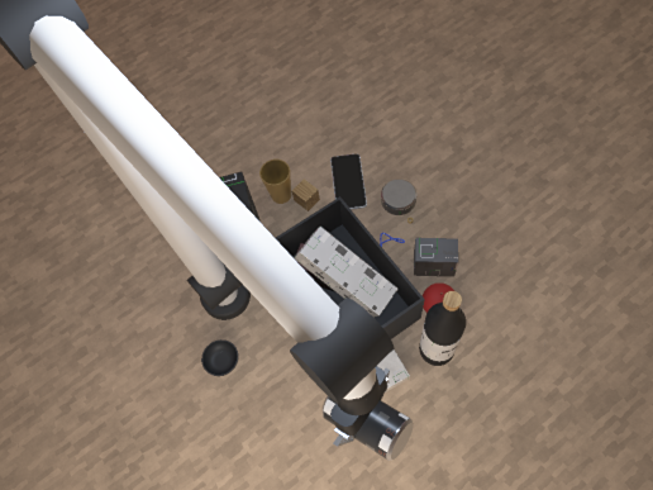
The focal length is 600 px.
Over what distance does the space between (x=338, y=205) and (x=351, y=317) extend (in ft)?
2.254

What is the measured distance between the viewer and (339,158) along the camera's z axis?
4.921 ft

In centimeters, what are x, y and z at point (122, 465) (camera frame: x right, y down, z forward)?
(-41.9, 45.2, 122.4)

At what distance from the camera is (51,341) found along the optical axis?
1.356 meters

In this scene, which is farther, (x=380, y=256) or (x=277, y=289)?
(x=380, y=256)

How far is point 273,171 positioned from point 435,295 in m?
0.487

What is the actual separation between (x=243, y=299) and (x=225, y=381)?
181 mm

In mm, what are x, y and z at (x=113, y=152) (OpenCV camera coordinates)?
(-308, -134, 871)

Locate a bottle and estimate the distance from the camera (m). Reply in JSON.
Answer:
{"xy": [442, 331], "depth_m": 1.081}

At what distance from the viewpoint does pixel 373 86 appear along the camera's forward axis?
63.06 inches

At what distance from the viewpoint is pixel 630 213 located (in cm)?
138.1

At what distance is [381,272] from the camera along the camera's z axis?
1359mm

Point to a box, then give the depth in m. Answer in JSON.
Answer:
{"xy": [346, 272], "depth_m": 1.206}

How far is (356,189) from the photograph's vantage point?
1458mm

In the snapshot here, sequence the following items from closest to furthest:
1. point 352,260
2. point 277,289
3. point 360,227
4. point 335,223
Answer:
1. point 277,289
2. point 352,260
3. point 360,227
4. point 335,223

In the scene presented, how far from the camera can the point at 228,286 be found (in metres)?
1.249

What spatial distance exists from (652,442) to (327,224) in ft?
2.644

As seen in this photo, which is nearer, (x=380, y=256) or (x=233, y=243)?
(x=233, y=243)

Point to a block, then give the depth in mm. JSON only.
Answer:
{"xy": [305, 195], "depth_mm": 1414}

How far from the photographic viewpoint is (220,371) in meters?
1.288
